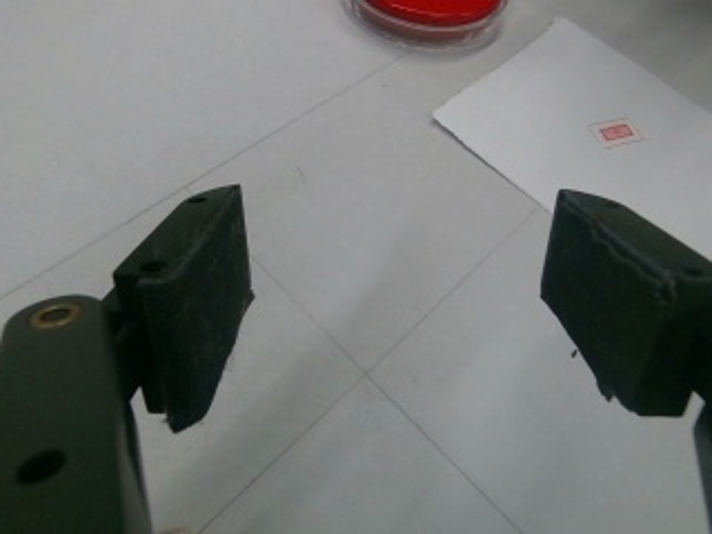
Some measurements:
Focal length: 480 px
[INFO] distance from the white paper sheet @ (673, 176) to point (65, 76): 249 mm.
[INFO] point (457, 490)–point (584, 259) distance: 75 mm.
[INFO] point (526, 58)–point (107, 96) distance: 182 mm.
